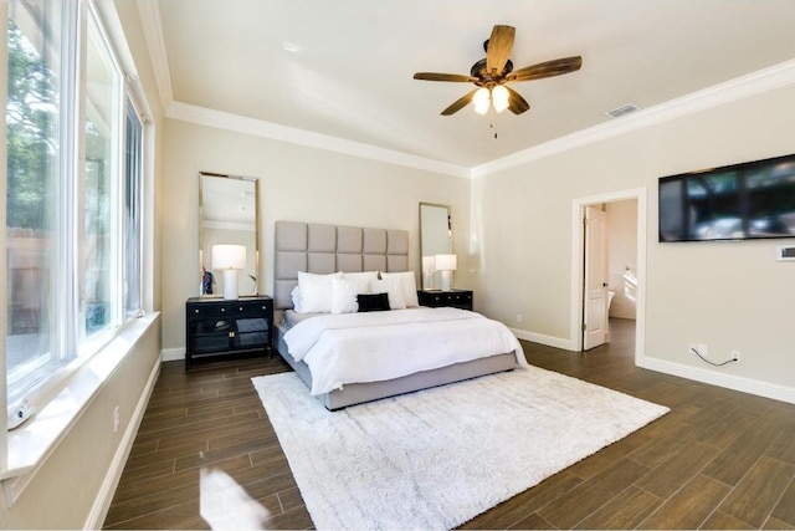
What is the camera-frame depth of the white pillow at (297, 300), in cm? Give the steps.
Opposite edges: (296, 284), (301, 313)
True size across the line of sight ≈ 37.9 cm
Apparent size = sqrt((301 - 296)^2 + (313 - 284)^2) = 29 px
Focal length ≈ 330 px
Distance = focal length * true size / apparent size = 330 * 37.9 / 29 = 431.3 cm
